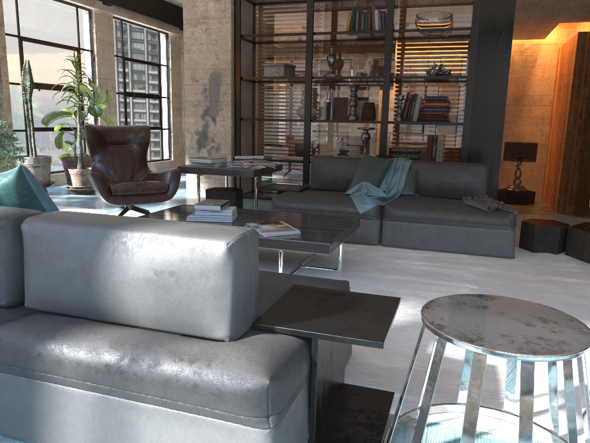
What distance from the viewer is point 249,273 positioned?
154 cm

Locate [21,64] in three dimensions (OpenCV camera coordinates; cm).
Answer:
(-374, -213, 697)

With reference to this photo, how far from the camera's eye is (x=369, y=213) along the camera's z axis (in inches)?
168

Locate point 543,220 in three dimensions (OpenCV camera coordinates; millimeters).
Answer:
(2101, -7, 4329)

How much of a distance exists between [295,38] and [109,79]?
3726mm

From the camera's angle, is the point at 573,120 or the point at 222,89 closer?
the point at 222,89

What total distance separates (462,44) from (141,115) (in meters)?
6.04

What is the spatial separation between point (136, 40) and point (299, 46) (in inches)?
158

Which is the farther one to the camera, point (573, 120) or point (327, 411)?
point (573, 120)

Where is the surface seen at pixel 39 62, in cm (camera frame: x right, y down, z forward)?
(-364, -227, 728)

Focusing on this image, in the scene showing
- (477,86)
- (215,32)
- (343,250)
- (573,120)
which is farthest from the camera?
(573,120)

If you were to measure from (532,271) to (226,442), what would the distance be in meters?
2.96

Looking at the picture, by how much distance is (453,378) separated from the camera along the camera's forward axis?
2081 mm

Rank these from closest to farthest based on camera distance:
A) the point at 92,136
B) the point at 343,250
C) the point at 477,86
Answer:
the point at 343,250 < the point at 92,136 < the point at 477,86

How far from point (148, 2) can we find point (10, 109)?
3.60 m

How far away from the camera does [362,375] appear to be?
2.08 meters

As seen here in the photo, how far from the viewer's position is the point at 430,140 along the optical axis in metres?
6.12

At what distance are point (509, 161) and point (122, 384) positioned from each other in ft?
35.4

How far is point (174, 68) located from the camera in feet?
34.4

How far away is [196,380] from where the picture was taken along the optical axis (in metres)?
1.37

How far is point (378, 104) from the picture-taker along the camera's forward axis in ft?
21.7

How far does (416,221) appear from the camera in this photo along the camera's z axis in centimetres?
414

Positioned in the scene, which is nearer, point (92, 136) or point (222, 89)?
point (92, 136)
